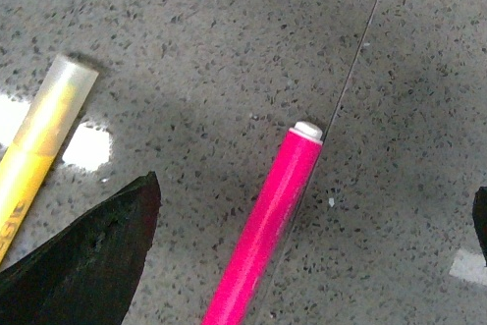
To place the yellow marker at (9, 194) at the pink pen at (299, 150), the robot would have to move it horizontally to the right in the image.
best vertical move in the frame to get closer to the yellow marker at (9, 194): down
